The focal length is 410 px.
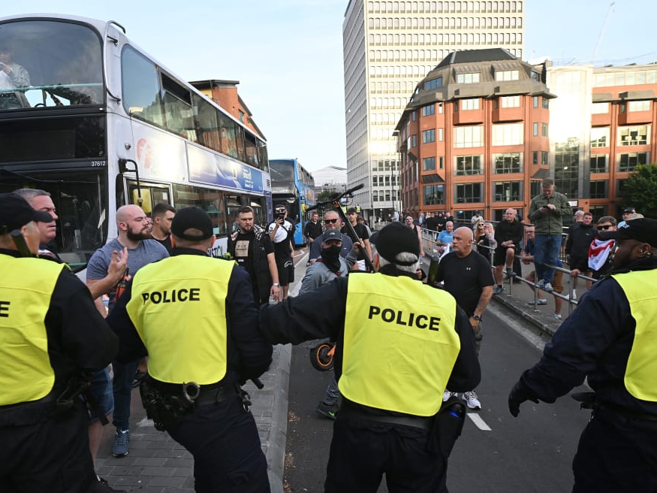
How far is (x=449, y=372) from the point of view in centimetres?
212

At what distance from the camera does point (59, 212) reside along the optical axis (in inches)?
200

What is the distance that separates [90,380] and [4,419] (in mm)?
372

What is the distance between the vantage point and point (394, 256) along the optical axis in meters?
2.17

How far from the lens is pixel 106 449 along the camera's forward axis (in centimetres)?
325

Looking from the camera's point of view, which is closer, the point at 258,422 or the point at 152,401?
the point at 152,401

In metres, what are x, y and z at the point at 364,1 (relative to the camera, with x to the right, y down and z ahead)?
(6.85, -47.33, 80.06)

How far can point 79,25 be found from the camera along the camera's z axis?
542 cm

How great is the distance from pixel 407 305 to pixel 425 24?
92.0 metres

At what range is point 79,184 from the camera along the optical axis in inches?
202

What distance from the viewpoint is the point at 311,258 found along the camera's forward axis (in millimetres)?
5921

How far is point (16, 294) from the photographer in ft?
5.55

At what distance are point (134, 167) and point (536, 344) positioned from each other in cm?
649

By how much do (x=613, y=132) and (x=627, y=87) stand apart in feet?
21.7

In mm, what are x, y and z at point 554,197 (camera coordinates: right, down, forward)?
(4203, -916, 7905)

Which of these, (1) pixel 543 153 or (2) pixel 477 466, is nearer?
(2) pixel 477 466

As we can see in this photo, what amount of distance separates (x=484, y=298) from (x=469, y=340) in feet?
9.01

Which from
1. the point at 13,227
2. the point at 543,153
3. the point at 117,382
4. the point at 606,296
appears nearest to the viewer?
the point at 13,227

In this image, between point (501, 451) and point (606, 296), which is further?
point (501, 451)

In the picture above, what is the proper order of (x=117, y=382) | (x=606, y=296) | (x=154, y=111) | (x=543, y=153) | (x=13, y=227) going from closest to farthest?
(x=13, y=227)
(x=606, y=296)
(x=117, y=382)
(x=154, y=111)
(x=543, y=153)

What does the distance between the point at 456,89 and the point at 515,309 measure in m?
45.9

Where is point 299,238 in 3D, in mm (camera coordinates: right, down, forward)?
(-1688, -437, 23146)

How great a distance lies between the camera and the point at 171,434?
6.85 feet
